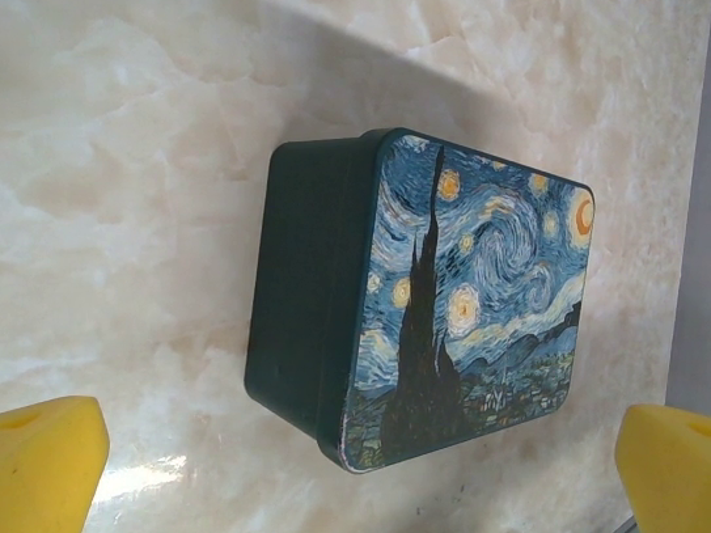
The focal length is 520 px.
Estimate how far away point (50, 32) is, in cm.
17.5
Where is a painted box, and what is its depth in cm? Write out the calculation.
Position in the image: (423, 259)
Endpoints: (398, 460), (437, 140)
Apparent size = sqrt((437 - 398)^2 + (460 - 140)^2) = 322 px
Actual size ≈ 12.6 cm
Distance from the camera = focal length * actual size / apparent size = 520 * 12.6 / 322 = 20.3 cm
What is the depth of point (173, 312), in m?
0.213
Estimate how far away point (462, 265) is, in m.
0.217
